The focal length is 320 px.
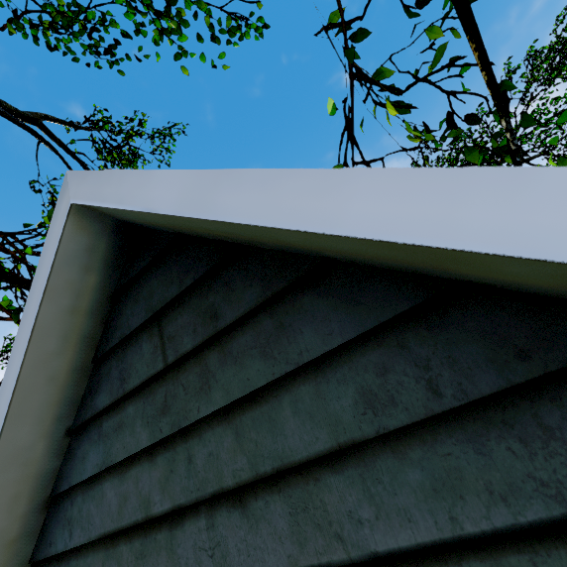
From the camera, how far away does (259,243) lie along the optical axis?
1056mm

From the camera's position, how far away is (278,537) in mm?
906

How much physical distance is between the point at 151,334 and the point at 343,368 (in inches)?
35.6

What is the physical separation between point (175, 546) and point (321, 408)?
787mm

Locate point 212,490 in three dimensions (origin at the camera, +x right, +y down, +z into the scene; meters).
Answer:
(-0.24, 0.70, 1.05)

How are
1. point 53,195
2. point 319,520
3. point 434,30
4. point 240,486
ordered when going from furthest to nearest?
point 53,195
point 434,30
point 240,486
point 319,520

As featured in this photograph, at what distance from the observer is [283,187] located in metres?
0.74

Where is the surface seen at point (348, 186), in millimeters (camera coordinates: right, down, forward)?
(131, -195, 651)

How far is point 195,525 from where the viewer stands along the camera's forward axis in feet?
3.54

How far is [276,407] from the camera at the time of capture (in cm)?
99

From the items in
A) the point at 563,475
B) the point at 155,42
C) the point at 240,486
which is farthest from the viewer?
the point at 155,42

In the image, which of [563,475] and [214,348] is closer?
[563,475]

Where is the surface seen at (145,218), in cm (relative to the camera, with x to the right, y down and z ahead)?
(-53, -25, 121)

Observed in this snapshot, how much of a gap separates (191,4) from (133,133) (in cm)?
698

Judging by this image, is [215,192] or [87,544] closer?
[215,192]

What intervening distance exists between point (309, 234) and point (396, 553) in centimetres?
78

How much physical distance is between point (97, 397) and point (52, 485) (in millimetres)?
562

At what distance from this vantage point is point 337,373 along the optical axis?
907 mm

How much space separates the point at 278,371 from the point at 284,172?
1.95 feet

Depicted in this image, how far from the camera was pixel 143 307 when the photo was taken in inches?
56.9

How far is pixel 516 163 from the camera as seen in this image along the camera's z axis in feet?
5.88

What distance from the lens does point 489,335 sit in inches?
28.6
